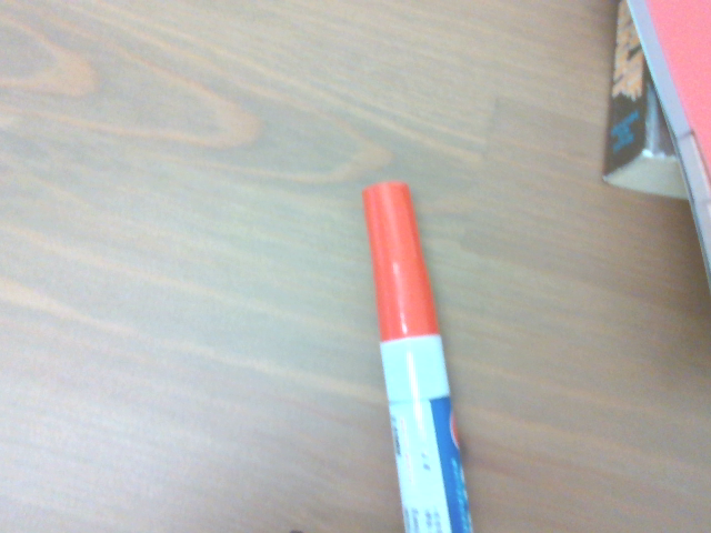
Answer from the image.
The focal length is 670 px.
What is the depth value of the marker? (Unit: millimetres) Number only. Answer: 168
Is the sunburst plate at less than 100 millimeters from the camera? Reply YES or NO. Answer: not in frame
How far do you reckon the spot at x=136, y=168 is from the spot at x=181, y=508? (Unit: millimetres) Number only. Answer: 91
